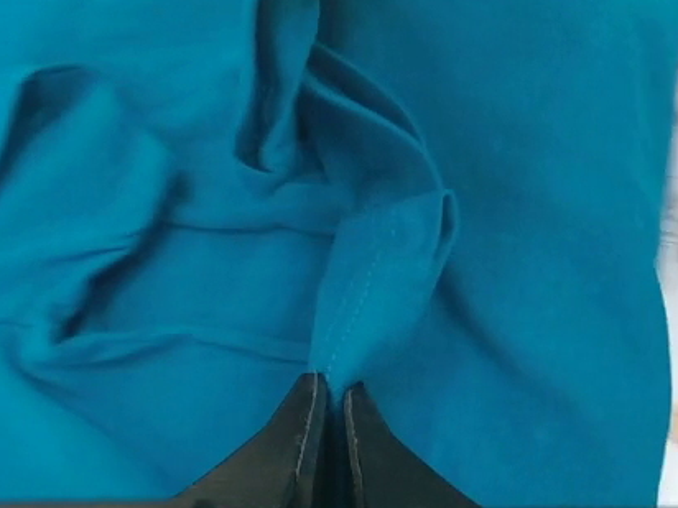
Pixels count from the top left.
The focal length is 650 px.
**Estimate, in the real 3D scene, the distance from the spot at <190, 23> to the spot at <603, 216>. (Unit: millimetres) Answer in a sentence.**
From the spot at <190, 23> to the spot at <603, 216> it is 170 mm.

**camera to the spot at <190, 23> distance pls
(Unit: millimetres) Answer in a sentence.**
The spot at <190, 23> lies at roughly 257 mm from the camera.

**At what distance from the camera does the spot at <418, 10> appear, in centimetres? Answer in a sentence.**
The spot at <418, 10> has a depth from the camera of 18.4 cm.

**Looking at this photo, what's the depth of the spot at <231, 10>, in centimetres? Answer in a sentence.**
Looking through the camera, the spot at <231, 10> is about 25.6 cm away.

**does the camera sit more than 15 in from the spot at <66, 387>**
no

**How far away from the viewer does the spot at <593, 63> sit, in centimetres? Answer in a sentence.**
Looking through the camera, the spot at <593, 63> is about 18.9 cm away.

